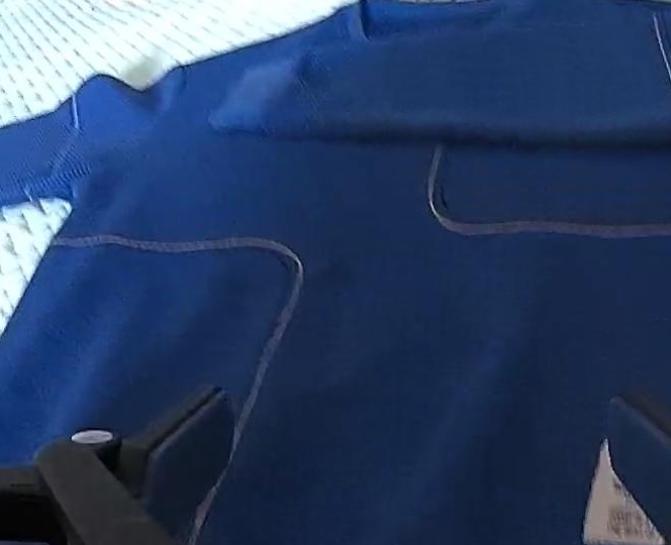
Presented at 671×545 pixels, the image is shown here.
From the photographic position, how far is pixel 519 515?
25.0cm

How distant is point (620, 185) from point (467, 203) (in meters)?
0.08

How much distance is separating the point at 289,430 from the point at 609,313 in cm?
14.2

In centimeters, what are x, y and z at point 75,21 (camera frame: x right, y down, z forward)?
(-32.5, -29.9, 84.9)

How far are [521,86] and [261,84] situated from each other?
0.19 m

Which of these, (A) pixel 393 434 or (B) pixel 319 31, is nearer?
(A) pixel 393 434

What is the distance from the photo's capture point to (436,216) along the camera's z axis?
381 millimetres

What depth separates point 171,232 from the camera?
17.10 inches

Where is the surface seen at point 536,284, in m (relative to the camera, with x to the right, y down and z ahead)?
(0.089, 0.006, 0.326)

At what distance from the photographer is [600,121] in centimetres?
38.5

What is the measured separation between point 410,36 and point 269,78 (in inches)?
4.12

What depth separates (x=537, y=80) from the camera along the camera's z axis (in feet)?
1.41

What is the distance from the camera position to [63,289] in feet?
1.39

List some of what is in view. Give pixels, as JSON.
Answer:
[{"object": "white label", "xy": [615, 503]}]

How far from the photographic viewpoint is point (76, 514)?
0.256ft

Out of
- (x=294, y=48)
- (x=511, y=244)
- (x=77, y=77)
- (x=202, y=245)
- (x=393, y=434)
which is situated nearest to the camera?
(x=393, y=434)

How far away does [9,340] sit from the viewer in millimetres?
403

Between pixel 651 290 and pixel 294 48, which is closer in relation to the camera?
pixel 651 290
